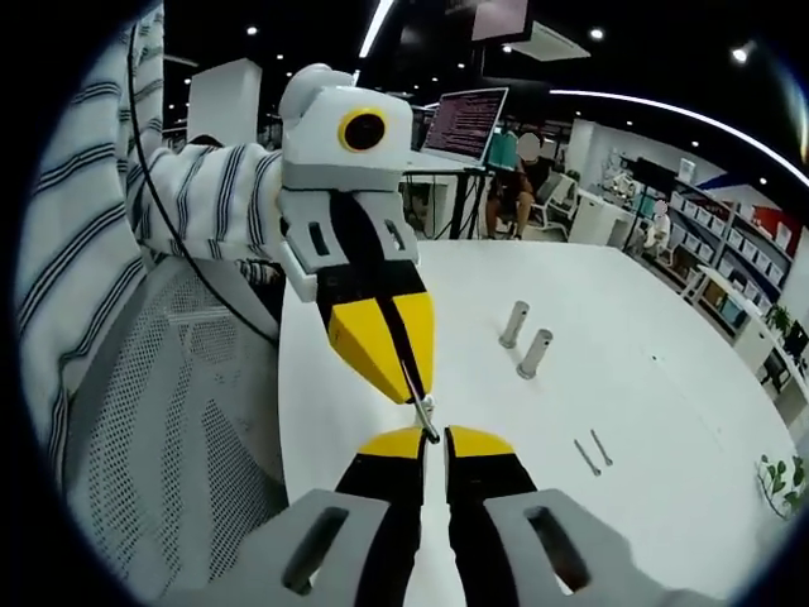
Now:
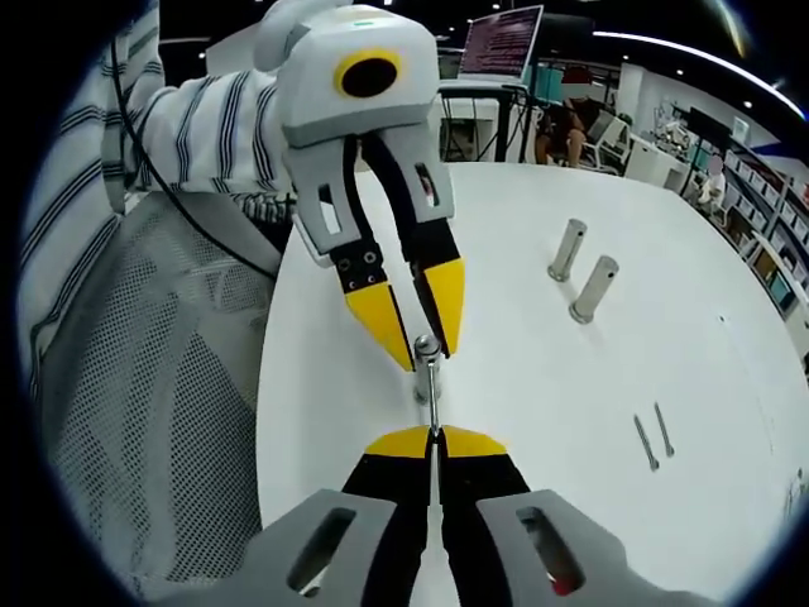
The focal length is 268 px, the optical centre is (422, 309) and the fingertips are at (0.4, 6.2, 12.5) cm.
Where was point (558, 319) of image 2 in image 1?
[507, 376]
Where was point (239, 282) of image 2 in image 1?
[245, 341]
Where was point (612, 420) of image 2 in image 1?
[556, 444]
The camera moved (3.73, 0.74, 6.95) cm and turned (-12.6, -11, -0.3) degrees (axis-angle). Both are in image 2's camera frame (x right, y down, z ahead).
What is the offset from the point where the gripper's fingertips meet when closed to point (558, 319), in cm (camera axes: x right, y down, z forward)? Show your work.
Match in image 1: (507, 376)
Lens distortion: small
Corrected for the turn = (507, 376) rotated by (12.6, 11, 0.3) degrees = (564, 319)
Parallax in x = 564 - 558 = 6 px, too small to triangulate
Estimated depth ≈ 22.0 cm
Right of the camera ≈ 12.3 cm
Down from the camera ≈ 0.9 cm
From the fingertips = (right, down, depth) - fingertips = (12.3, 0.9, 22.0) - (0.4, 6.2, 12.5) = (11.9, -5.3, 9.5) cm
Between the fingers? no
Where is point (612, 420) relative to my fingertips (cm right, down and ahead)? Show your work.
Match in image 1: (556, 444)
Lens distortion: too large to triangulate
Estimated depth ≈ 15.4 cm
Right of the camera ≈ 14.6 cm
Down from the camera ≈ 8.5 cm
From the fingertips = (right, down, depth) - fingertips = (14.6, 8.5, 15.4) - (0.4, 6.2, 12.5) = (14.2, 2.3, 2.9) cm
Between the fingers? no
